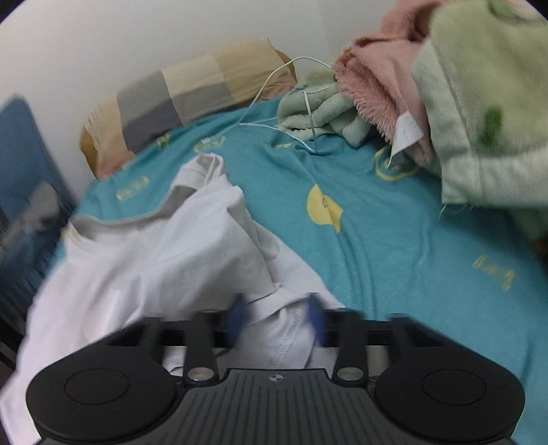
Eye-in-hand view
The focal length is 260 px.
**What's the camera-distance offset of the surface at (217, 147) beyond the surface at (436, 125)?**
About 23.0 cm

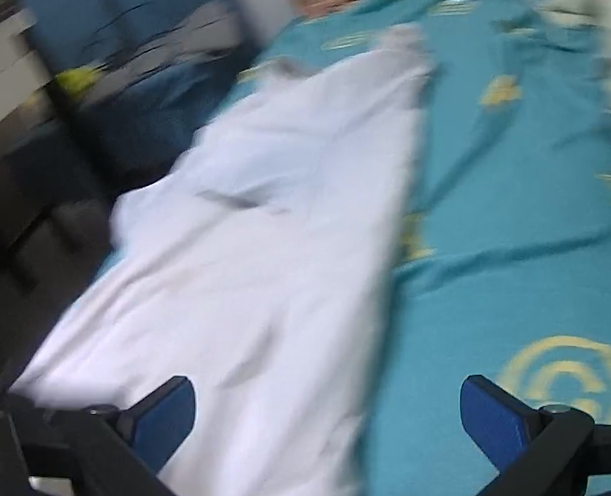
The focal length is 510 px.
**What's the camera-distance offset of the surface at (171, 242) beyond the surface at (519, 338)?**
About 18.5 cm

